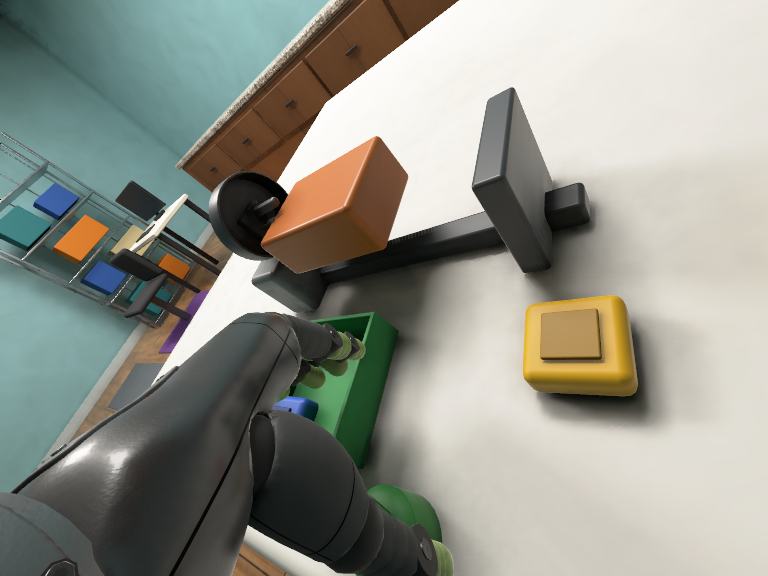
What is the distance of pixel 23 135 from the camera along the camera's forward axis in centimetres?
365.8

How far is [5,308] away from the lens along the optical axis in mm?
3375

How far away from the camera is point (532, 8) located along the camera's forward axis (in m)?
0.482

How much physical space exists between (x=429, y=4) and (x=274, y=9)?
1918 mm

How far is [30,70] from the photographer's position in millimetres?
3779

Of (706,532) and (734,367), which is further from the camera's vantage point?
(734,367)

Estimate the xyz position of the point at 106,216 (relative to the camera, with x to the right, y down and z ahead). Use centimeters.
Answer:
(-344.9, -88.9, 411.7)

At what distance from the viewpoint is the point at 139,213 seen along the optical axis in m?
3.139

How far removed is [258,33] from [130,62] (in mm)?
1799

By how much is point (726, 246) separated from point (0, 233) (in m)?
4.671

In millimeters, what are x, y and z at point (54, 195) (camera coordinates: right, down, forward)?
(-3326, -934, 3343)

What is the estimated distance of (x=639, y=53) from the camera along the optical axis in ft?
0.958

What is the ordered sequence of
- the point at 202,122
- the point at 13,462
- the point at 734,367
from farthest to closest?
the point at 202,122, the point at 13,462, the point at 734,367

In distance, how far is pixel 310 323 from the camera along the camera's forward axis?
16.3 centimetres

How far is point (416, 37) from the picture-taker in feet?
2.626

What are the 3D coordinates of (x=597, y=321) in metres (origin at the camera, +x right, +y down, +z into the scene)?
(0.107, 0.017, 0.166)

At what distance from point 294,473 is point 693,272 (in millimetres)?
214

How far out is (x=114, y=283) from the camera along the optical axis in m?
3.584

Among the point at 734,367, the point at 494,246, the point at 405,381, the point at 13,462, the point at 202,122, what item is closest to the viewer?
the point at 734,367

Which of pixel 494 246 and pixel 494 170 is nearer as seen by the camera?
pixel 494 170

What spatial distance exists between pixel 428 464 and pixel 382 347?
0.091 metres

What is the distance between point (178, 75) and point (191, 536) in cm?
496.3

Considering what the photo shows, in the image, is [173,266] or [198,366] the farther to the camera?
[173,266]
